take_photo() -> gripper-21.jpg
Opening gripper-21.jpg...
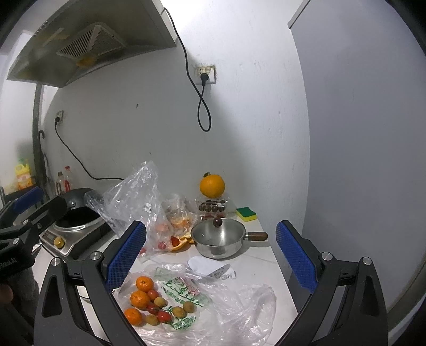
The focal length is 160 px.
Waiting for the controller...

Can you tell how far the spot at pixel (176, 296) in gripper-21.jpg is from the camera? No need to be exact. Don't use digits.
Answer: two hundred ninety-six millimetres
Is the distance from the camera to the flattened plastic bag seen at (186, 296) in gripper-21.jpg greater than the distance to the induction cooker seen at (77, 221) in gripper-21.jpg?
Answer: no
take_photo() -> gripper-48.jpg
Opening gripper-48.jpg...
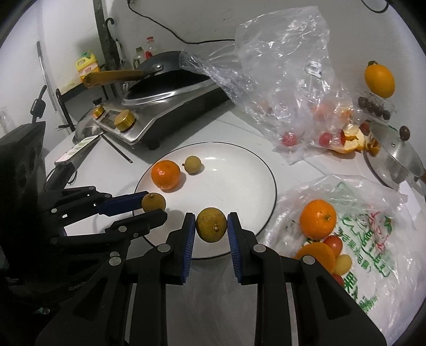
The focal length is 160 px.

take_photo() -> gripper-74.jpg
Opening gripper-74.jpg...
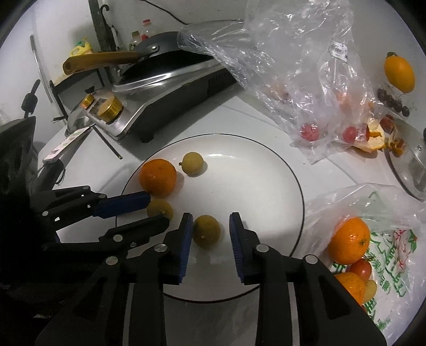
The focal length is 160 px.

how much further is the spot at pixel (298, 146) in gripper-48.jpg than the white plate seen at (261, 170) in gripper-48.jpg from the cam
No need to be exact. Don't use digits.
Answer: forty-four millimetres
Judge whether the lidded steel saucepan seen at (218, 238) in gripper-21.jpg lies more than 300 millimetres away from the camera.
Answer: yes
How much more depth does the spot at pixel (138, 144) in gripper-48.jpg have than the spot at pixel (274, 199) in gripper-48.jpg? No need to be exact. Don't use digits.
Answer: one hundred seventy-nine millimetres
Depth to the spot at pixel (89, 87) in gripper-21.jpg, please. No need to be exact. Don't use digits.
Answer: six hundred sixty-six millimetres
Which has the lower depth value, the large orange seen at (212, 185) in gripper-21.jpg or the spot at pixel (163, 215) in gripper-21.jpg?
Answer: the spot at pixel (163, 215) in gripper-21.jpg
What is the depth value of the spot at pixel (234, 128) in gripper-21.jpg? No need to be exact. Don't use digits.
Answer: six hundred seventy-six millimetres
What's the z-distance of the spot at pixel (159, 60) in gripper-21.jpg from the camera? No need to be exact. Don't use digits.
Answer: six hundred twenty-eight millimetres
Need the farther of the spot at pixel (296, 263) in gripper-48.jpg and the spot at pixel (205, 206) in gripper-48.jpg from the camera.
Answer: the spot at pixel (205, 206) in gripper-48.jpg
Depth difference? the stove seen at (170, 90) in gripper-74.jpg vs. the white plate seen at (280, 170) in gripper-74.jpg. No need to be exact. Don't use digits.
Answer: fifty-four millimetres
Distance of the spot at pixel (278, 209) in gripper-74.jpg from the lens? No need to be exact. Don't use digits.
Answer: one hundred forty millimetres
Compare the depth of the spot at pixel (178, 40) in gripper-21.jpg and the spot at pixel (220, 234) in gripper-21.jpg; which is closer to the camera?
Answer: the spot at pixel (220, 234) in gripper-21.jpg
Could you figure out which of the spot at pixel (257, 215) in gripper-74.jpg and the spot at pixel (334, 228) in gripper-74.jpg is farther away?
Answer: the spot at pixel (257, 215) in gripper-74.jpg
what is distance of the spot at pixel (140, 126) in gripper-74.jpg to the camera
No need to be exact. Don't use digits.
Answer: two hundred twenty-one millimetres
